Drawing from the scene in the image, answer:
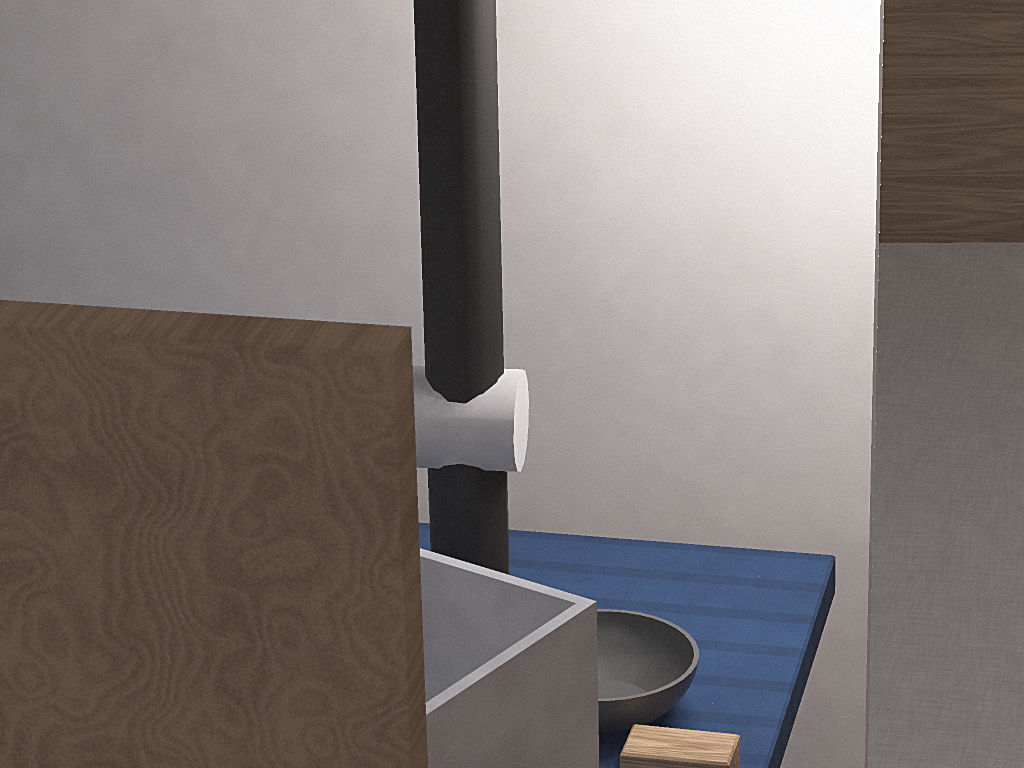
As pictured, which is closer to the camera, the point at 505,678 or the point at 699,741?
the point at 505,678

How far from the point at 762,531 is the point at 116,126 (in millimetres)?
520

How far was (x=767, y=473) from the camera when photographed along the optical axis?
88.47 inches

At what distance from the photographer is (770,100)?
214.3cm

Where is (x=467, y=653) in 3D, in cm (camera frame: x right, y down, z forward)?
(-2.2, 13.5, 166.4)

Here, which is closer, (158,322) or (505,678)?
(158,322)

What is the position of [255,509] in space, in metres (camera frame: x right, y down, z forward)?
(-0.078, 0.038, 1.003)

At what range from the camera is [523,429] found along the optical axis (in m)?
1.99

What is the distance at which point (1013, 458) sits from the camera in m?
3.75

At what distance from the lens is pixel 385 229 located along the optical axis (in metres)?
2.24

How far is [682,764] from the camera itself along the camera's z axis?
1.86 metres

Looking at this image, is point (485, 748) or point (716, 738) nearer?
point (485, 748)

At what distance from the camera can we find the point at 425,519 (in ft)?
7.62

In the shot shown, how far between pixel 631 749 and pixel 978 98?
2.56m

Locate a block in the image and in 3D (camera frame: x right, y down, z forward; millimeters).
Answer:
(679, 748), at (95, 206, 1874)

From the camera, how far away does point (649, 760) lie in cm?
186.8

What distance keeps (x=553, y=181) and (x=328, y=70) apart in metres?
0.17

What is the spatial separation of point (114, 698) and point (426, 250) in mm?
909
